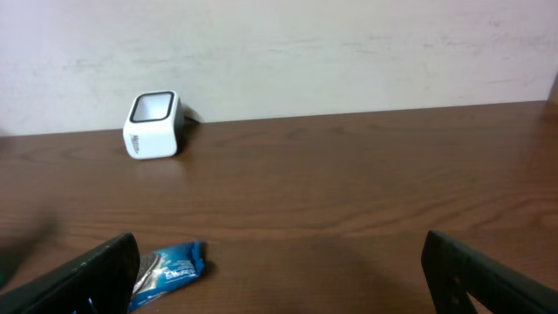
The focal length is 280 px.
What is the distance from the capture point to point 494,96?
60.6 centimetres

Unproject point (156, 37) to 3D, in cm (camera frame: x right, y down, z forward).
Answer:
(-23.2, -22.7, 54.3)

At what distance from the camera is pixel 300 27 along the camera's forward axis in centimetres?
53.5

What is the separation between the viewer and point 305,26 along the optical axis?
1.754 ft

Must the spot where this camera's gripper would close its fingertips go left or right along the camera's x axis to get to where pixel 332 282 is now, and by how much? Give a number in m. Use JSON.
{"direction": "right", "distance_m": 0.054}

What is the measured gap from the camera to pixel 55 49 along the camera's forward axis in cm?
55.3

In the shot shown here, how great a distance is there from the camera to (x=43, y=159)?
54.1 centimetres

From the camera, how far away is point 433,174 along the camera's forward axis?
0.410 m

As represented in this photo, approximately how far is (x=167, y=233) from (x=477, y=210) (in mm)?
378

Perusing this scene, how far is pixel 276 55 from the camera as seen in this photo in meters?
0.560

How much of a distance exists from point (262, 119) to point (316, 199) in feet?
0.973

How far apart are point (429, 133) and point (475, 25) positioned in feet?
0.753

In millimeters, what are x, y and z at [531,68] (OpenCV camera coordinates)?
(526, -180, 578)

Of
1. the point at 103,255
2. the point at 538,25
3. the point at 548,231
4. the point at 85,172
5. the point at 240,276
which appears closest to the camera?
the point at 103,255

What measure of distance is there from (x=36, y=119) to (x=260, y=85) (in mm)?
512

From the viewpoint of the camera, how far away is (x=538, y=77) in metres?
0.586

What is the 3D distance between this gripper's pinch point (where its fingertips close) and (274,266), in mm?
213

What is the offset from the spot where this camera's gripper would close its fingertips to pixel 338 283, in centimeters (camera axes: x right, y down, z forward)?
(6.0, 8.7, 17.5)

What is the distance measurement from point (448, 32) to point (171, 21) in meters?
0.530

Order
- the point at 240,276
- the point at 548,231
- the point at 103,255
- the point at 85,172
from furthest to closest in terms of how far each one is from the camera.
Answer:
1. the point at 85,172
2. the point at 548,231
3. the point at 240,276
4. the point at 103,255

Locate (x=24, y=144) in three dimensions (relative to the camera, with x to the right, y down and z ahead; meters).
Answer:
(-0.547, -0.025, 0.608)

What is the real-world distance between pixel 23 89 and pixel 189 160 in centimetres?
42.6

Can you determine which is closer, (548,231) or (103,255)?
(103,255)

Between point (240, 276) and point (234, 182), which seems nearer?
point (240, 276)

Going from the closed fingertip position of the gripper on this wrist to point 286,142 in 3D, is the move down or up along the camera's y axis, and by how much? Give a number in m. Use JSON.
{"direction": "up", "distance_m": 0.059}

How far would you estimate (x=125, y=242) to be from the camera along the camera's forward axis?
88mm
